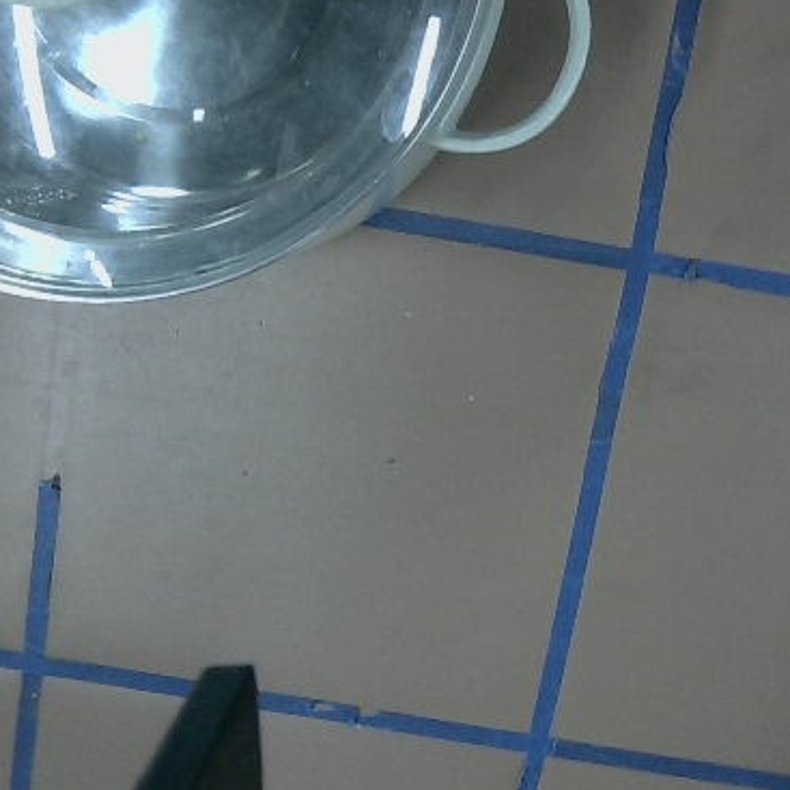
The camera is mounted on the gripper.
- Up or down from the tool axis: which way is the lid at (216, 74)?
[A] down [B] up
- [B]
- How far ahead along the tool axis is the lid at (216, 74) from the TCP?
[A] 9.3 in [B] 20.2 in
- [A]
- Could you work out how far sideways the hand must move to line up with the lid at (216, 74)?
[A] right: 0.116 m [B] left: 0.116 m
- [B]
